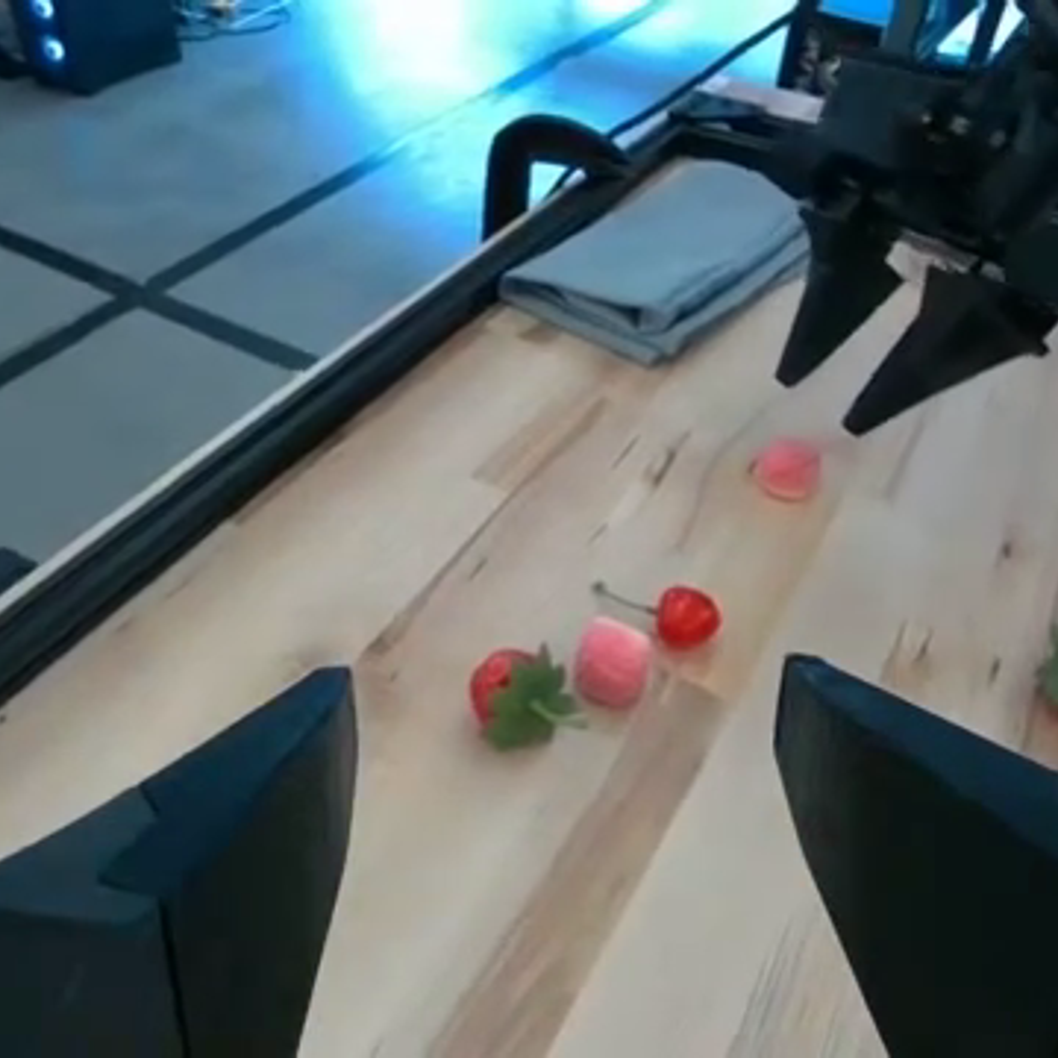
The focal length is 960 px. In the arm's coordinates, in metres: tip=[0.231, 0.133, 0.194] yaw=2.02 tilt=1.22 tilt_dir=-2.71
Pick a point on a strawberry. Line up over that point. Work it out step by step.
Strawberry: at (518, 697)
Going straight down, the gripper lands: below the picture
Gap right in the picture ≈ 0.013 m
Gap up in the picture ≈ 0.145 m
Picture right, in the arm's axes = (cos(yaw), sin(yaw)) = (cos(2.02), sin(2.02)) = (-0.434, 0.901)
Picture up, in the arm's axes = (-sin(yaw), cos(yaw)) = (-0.901, -0.434)
Move = gap right × picture right + gap up × picture up = 0.013 × (-0.434, 0.901) + 0.145 × (-0.901, -0.434) = (-0.136, -0.051) m
Target = tip + move = (0.231, 0.133) + (-0.136, -0.051) = (0.095, 0.082) m
Length of the move = √((-0.136)² + (-0.051)²) = 0.145 m
Lined up already (within 0.02 m)? 0.145 ≥ 0.02, so no
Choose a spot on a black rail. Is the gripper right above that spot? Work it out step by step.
Black rail: at (404, 324)
Going straight down, the gripper lands: below the picture
Gap right in the picture ≈ -0.041 m
Gap up in the picture ≈ 0.399 m
Picture right, in the arm's axes = (cos(yaw), sin(yaw)) = (cos(2.02), sin(2.02)) = (-0.434, 0.901)
Picture up, in the arm's axes = (-sin(yaw), cos(yaw)) = (-0.901, -0.434)
Move = gap right × picture right + gap up × picture up = -0.041 × (-0.434, 0.901) + 0.399 × (-0.901, -0.434) = (-0.342, -0.210) m
Target = tip + move = (0.231, 0.133) + (-0.342, -0.210) = (-0.111, -0.077) m
Length of the move = √((-0.342)² + (-0.210)²) = 0.401 m
Lined up (within 0.02 m)? 0.401 ≥ 0.02, so no
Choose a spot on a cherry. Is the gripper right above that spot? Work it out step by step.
Cherry: at (689, 615)
Going straight down, the gripper lands: below the picture
Gap right in the picture ≈ 0.081 m
Gap up in the picture ≈ 0.191 m
Picture right, in the arm's axes = (cos(yaw), sin(yaw)) = (cos(2.02), sin(2.02)) = (-0.434, 0.901)
Picture up, in the arm's axes = (-sin(yaw), cos(yaw)) = (-0.901, -0.434)
Move = gap right × picture right + gap up × picture up = 0.081 × (-0.434, 0.901) + 0.191 × (-0.901, -0.434) = (-0.207, -0.010) m
Target = tip + move = (0.231, 0.133) + (-0.207, -0.010) = (0.024, 0.123) m
Length of the move = √((-0.207)² + (-0.010)²) = 0.207 m
Lined up (within 0.02 m)? 0.207 ≥ 0.02, so no
